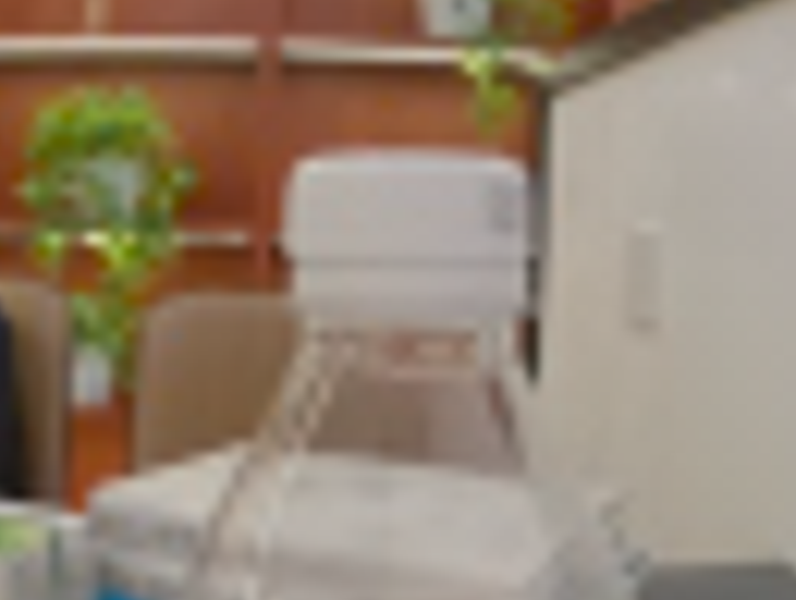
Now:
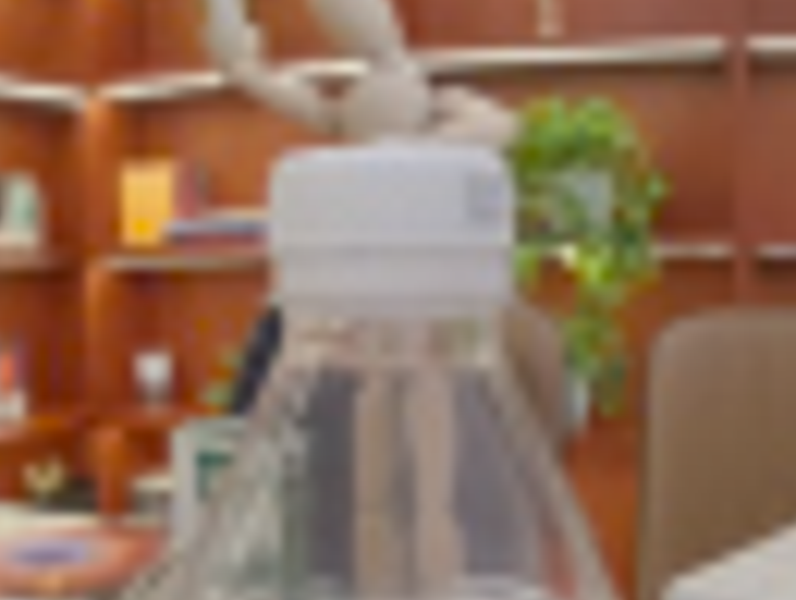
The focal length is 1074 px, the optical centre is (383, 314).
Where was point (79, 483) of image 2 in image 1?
out of view
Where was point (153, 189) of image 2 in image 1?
out of view
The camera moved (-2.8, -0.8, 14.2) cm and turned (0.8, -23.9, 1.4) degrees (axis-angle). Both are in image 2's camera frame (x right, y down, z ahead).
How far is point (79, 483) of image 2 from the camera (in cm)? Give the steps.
Match in image 1: out of view, so can't triangulate
Depth by eye ≈ 271.8 cm
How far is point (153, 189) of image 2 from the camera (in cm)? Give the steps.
Match in image 1: out of view, so can't triangulate
Depth by eye ≈ 256.2 cm
